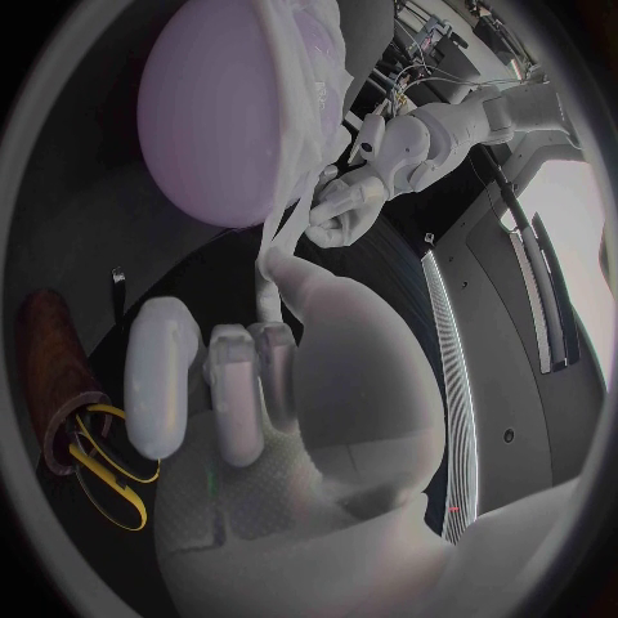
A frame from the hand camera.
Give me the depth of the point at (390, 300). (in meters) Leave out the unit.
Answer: 1.19
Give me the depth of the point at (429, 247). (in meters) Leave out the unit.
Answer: 2.24
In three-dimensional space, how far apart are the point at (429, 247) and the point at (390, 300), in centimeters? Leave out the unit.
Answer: 183
